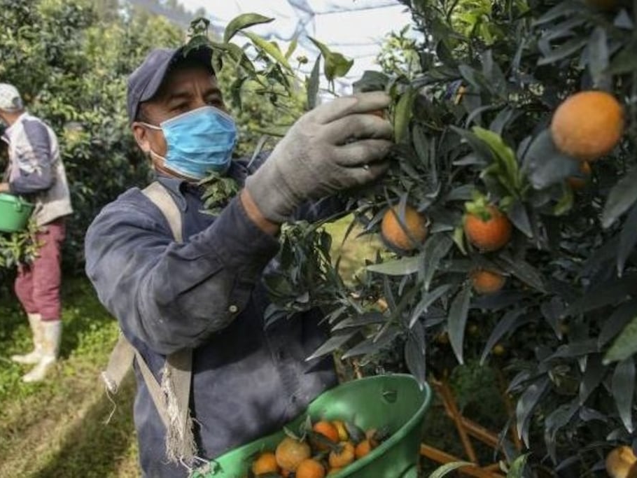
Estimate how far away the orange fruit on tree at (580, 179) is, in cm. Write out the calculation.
Edges: (590, 165), (572, 188)
Actual size ≈ 3.1 cm
Size in the image = √((590 - 572)² + (188 - 165)²) = 29 px
Focal length ≈ 720 px
Distance from the camera = focal length · actual size / size in the image = 720 · 3.1 / 29 = 77.0 cm
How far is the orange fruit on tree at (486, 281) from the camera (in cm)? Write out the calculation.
Edges: (471, 281), (505, 281)
Actual size ≈ 3.8 cm
Size in the image = 505 - 471 = 34 px
Distance from the camera = focal length · actual size / size in the image = 720 · 3.8 / 34 = 80.5 cm
